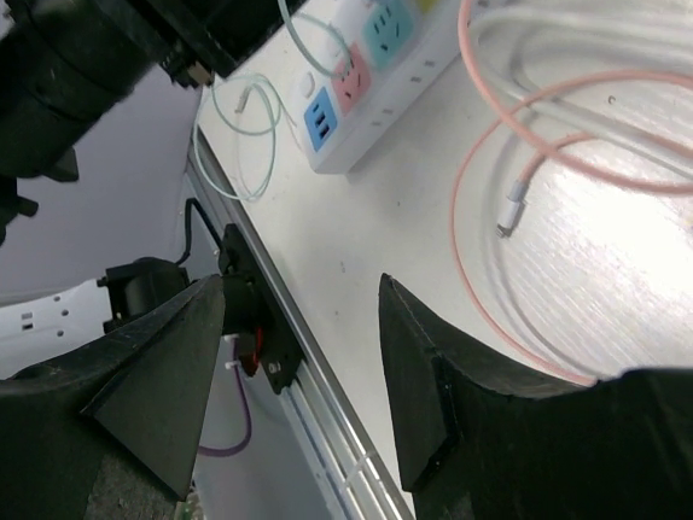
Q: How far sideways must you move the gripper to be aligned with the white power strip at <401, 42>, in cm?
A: 5.0 cm to the right
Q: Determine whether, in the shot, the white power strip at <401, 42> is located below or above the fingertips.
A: above
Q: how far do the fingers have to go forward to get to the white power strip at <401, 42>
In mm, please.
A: 161 mm
